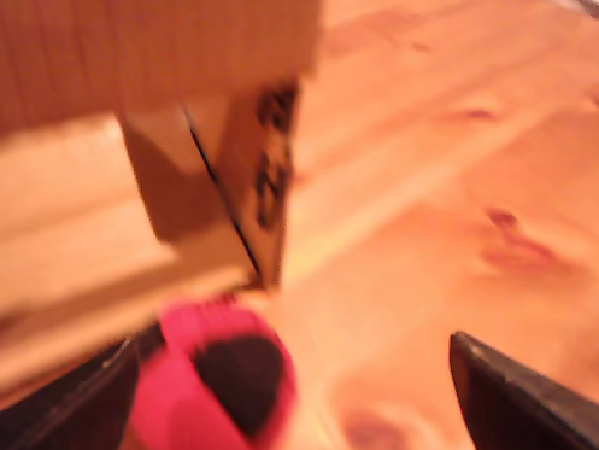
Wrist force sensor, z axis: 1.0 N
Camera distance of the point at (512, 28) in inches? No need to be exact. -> 19 inches
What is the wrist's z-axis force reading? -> 1.0 N
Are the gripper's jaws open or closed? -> open
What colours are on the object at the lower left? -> pinkish red and black
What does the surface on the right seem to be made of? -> wood
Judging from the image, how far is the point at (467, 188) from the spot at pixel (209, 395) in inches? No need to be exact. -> 8 inches
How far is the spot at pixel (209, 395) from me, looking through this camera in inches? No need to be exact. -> 6 inches
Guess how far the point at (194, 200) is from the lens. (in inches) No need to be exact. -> 9 inches
